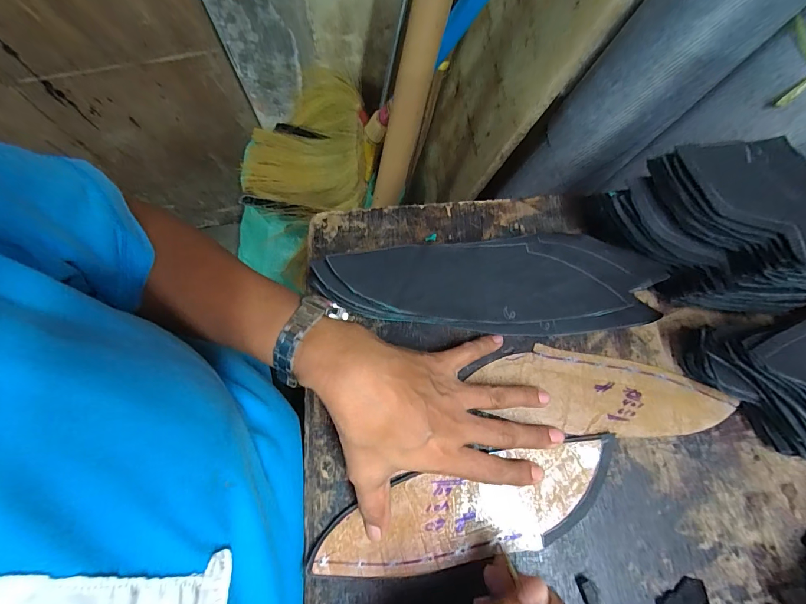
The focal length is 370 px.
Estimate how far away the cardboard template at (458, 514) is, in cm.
26.0
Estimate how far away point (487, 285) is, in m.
0.278
